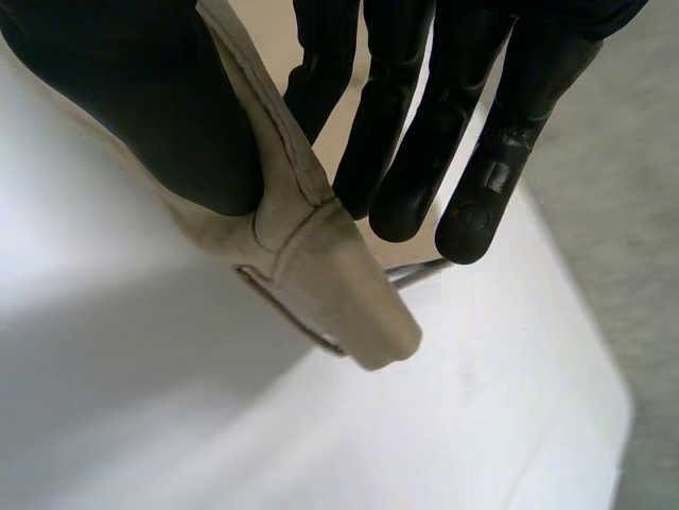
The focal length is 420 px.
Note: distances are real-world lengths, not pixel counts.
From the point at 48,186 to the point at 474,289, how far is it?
0.417 meters

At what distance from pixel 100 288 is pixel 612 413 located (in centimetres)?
69.6

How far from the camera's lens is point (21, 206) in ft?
0.712

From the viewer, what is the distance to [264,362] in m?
0.274

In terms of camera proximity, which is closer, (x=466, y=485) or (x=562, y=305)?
(x=466, y=485)

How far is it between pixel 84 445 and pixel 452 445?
283 mm

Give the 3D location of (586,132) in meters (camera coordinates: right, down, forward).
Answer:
(0.370, -0.176, 0.612)

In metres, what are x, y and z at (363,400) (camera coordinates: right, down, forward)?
(0.021, 0.112, 0.316)

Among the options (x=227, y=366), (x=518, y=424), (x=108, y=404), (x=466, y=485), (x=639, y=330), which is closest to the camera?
(x=108, y=404)

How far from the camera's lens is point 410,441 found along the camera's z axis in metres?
0.329

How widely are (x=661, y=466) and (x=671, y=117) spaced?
534mm

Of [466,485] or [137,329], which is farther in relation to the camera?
[466,485]

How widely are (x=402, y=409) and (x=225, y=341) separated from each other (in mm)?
161

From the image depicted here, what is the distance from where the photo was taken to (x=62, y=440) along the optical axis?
0.632ft

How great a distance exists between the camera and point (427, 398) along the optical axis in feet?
1.181

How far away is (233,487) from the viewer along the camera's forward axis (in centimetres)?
23.2

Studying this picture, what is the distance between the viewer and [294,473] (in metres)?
0.258

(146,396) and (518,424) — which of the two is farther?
(518,424)

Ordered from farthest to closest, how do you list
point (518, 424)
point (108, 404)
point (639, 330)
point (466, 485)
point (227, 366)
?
1. point (639, 330)
2. point (518, 424)
3. point (466, 485)
4. point (227, 366)
5. point (108, 404)

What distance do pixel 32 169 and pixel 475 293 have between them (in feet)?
1.395

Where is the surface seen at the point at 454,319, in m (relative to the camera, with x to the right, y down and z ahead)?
(0.123, 0.070, 0.434)

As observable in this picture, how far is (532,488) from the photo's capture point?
408mm

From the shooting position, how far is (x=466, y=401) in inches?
15.46
